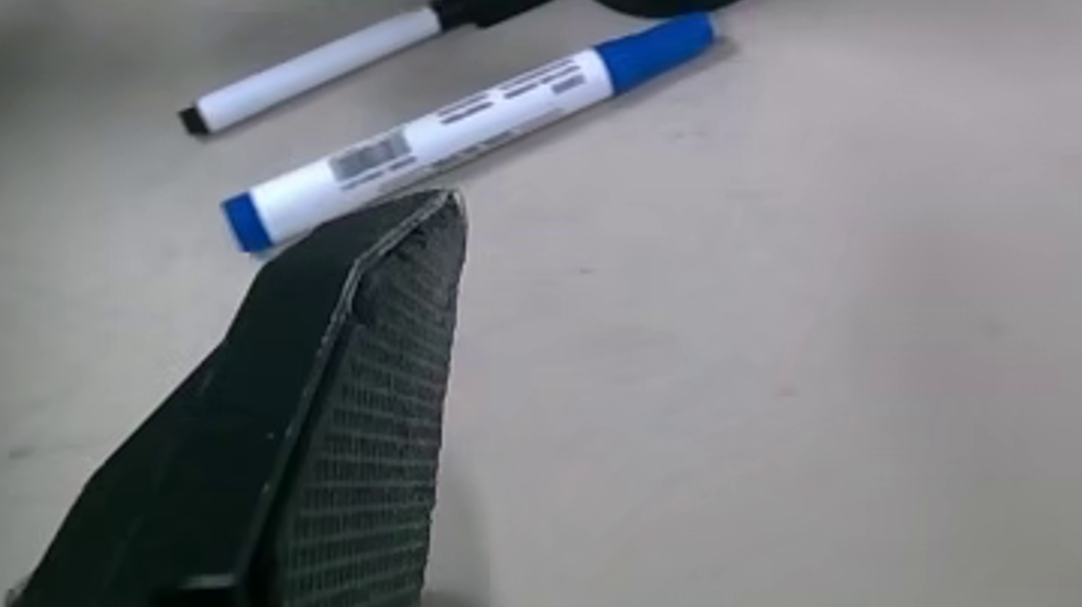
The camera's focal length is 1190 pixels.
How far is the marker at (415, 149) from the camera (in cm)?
28.3
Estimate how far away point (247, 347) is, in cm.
7.1
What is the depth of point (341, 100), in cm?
30.8
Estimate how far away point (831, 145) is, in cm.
27.6
